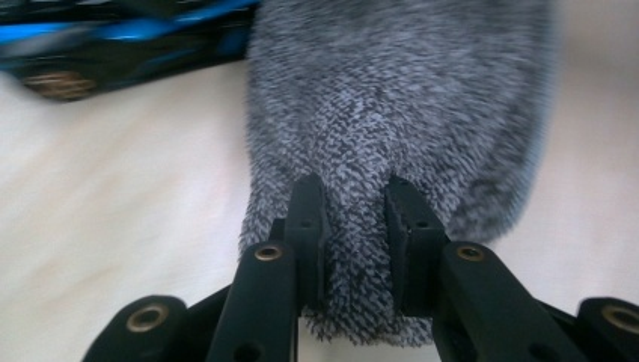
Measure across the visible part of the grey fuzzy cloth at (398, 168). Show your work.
Physical size ≈ 10.5 cm
Edge pixels: (251, 162), (532, 175)
Size in the image = √((532 - 251)² + (175 - 162)²) = 281 px
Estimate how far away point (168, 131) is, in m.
0.139
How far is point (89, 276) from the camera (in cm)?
11.8
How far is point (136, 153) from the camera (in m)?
0.134
